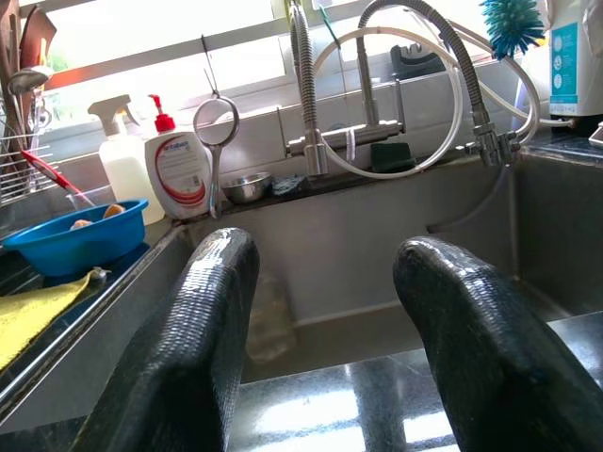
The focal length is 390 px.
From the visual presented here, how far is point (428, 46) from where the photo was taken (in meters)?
0.540

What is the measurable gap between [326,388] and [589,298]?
1.513 ft

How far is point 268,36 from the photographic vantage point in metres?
0.604

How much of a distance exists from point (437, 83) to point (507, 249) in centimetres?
30.2

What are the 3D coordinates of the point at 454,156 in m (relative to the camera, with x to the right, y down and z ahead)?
(0.235, -0.107, 0.600)

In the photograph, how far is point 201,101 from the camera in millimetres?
624

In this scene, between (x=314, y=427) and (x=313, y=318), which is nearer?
(x=314, y=427)

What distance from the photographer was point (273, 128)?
0.630 metres

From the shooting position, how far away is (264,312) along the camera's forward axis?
1.917 ft

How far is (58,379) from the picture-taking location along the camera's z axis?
0.268m

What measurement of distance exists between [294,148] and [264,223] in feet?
0.427

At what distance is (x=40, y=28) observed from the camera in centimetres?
57.3

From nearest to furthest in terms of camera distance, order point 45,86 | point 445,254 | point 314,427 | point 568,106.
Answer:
point 445,254
point 314,427
point 568,106
point 45,86

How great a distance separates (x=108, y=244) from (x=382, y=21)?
0.489 m

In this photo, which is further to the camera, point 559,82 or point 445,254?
point 559,82

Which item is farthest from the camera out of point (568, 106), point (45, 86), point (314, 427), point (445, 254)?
point (45, 86)

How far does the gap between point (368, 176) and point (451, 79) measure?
0.203 m

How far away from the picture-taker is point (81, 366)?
0.293m

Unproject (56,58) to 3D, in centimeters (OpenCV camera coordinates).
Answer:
(-44.2, -29.0, 65.4)

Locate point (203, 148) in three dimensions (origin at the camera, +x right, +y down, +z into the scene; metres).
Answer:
(-0.166, -0.121, 0.600)

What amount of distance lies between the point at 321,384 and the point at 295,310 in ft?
1.583

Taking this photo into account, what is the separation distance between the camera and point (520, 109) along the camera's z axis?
22.91 inches

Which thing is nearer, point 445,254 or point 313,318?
point 445,254
